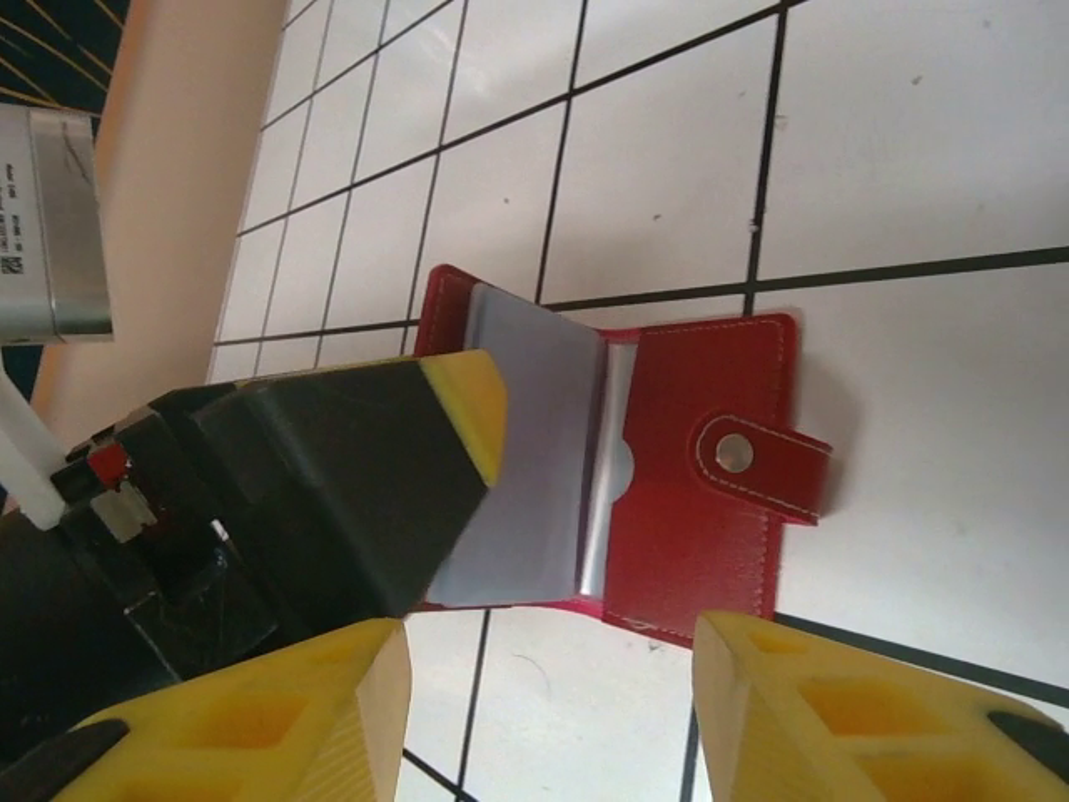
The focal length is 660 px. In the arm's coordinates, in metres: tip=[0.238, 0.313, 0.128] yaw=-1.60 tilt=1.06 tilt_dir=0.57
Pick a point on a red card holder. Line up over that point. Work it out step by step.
Red card holder: at (725, 472)
Going straight down, the gripper lands at: (866, 641)
Error right in the image: about -0.013 m
Error up in the image: about 0.042 m
Image right, in the arm's axes = (cos(yaw), sin(yaw)) = (cos(-1.60), sin(-1.60)) = (-0.029, -1.000)
Image up, in the arm's axes = (-sin(yaw), cos(yaw)) = (1.000, -0.029)
Move = error right * image right + error up * image up = -0.013 * (-0.029, -1.000) + 0.042 * (1.000, -0.029) = (0.042, 0.012) m
Goal = tip + move = (0.238, 0.313) + (0.042, 0.012) = (0.280, 0.325) m
Length of the move = sqrt(0.042^2 + 0.012^2) = 0.044 m
Lined up to begin with (within 0.02 m)? 0.044 >= 0.02, so no
